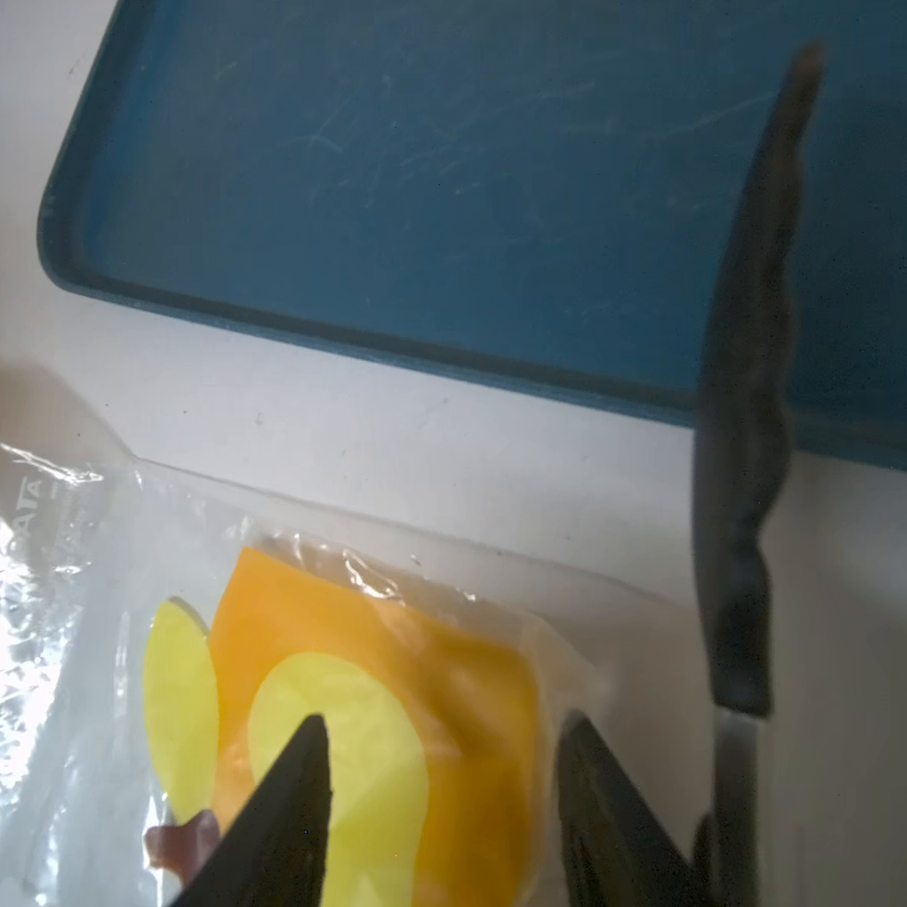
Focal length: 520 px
Q1. Across and up/down, how far is the dark blue tray near (441, 186) from where the TCP is pointing?
a) 0cm right, 9cm up
b) 0cm right, 9cm down
A1. a) 0cm right, 9cm up

Q2. Is the gripper going to be short of the dark blue tray near (441, 186) even after moving 6cm in the direction it points?
a) No
b) Yes
A2. b) Yes

